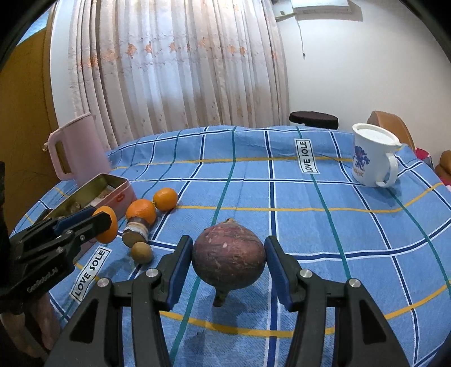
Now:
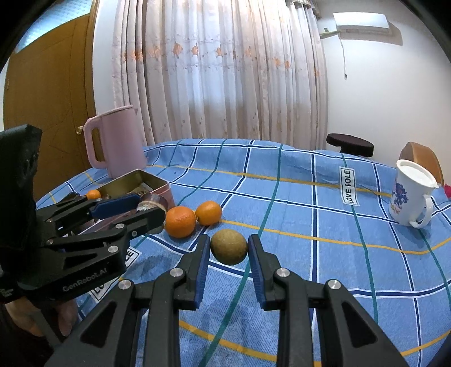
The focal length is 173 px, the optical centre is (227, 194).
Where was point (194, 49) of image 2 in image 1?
[148, 48]
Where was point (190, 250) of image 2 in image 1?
[154, 239]
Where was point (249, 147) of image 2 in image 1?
[204, 134]
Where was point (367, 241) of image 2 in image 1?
[330, 205]
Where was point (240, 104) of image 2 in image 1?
[198, 95]
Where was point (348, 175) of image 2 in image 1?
[304, 146]
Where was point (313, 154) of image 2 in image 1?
[267, 130]
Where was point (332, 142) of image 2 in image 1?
[295, 120]
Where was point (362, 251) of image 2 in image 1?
[325, 215]
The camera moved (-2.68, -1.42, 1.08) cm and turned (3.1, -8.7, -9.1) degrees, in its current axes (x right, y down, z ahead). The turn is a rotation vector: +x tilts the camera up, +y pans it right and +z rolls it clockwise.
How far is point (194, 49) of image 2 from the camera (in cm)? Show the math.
Match in image 1: (148, 48)
Lens distortion: too large to triangulate
Depth by eye ≈ 89.1 cm
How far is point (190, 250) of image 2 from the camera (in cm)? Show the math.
Match in image 1: (154, 239)
Lens distortion: too large to triangulate
Depth by eye ≈ 20.7 cm
